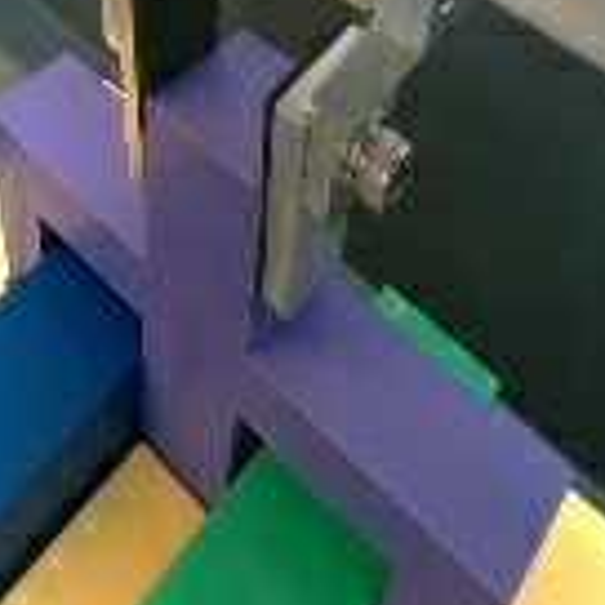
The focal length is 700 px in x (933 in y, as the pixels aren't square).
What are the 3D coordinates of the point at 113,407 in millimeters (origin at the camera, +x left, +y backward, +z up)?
(49, -174, -20)

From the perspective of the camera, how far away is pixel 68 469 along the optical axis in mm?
167

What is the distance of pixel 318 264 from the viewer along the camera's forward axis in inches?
5.22

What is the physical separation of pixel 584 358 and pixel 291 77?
19.9cm

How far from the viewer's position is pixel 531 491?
0.461ft

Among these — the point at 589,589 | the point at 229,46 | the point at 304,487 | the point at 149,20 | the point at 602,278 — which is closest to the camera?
the point at 149,20

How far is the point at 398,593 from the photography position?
0.146 meters

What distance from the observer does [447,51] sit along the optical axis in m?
0.276

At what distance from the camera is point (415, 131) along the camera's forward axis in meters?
0.291

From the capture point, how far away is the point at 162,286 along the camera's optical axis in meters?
0.156

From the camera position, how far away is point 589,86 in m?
0.254

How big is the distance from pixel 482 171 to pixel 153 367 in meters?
0.158

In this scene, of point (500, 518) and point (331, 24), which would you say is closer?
point (500, 518)

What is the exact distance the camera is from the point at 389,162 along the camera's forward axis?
0.112 meters

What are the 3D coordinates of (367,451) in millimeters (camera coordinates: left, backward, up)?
(-12, -139, -22)

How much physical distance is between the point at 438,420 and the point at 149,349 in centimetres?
7.1

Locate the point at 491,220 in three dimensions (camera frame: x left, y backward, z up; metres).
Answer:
(-0.072, -0.284, 0.023)

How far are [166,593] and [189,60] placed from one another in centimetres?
8.4

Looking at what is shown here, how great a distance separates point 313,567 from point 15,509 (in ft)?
0.229

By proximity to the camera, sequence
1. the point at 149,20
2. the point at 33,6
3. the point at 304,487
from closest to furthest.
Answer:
the point at 149,20 → the point at 304,487 → the point at 33,6

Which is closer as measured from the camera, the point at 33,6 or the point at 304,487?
the point at 304,487

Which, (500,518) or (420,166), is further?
(420,166)

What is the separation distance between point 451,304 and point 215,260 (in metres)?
0.179
